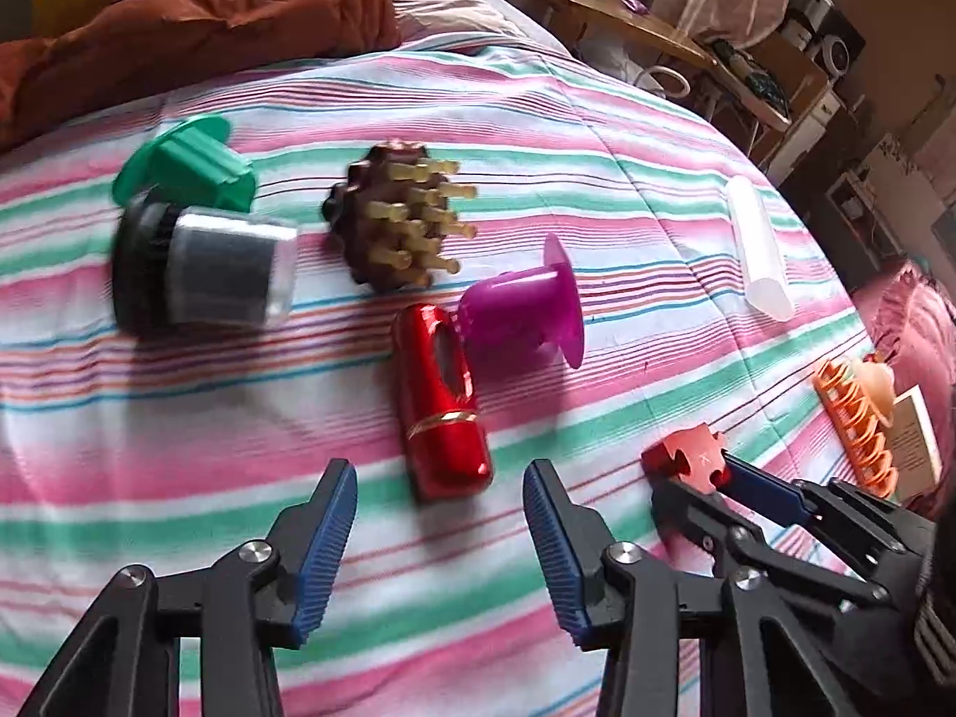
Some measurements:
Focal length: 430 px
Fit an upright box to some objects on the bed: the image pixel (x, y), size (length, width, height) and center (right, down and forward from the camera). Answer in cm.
- red glossy bottle: [445, 447]; [6.8, 2.4, 2.1]; [-1.6, 1.6, 15.2] cm
- brown spiky ball: [391, 218]; [5.5, 4.3, 5.2]; [-3.1, -5.1, 16.5] cm

